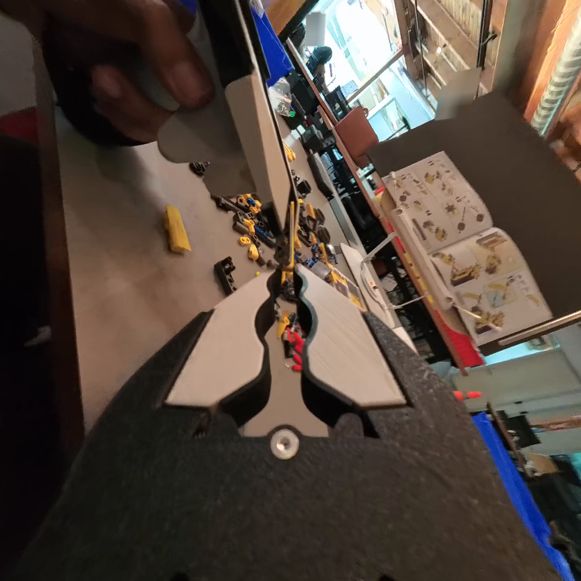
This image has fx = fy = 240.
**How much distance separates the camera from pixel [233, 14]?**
0.095 m

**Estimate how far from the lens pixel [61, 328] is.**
0.117 m

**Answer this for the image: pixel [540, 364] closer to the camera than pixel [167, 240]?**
no

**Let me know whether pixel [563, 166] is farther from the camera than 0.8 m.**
no

